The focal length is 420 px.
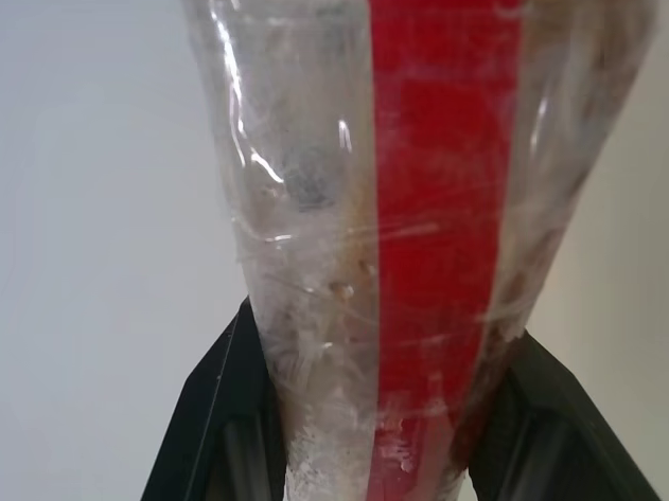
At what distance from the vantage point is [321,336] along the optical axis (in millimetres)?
62

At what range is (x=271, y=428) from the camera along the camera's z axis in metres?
0.065

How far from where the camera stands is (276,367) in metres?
0.067

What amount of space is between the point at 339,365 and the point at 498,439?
0.091 ft

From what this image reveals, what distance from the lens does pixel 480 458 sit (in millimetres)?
69

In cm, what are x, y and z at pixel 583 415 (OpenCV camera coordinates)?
(3.7, 2.5, 6.1)

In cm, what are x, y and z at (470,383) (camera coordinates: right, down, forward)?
(2.1, 2.0, 6.3)

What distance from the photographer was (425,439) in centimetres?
6.5

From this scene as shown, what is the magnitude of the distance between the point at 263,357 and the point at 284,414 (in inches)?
0.43

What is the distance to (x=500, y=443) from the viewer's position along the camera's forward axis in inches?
2.52

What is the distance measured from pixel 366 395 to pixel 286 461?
2.2cm

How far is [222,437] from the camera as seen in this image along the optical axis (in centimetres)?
5.9

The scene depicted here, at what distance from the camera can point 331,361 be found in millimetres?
62

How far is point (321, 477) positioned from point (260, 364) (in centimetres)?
2.3

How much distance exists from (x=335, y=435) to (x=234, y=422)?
0.016m

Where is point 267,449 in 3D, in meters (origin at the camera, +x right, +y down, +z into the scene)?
(-0.010, 0.030, 0.063)

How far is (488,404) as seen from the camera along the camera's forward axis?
0.066 metres
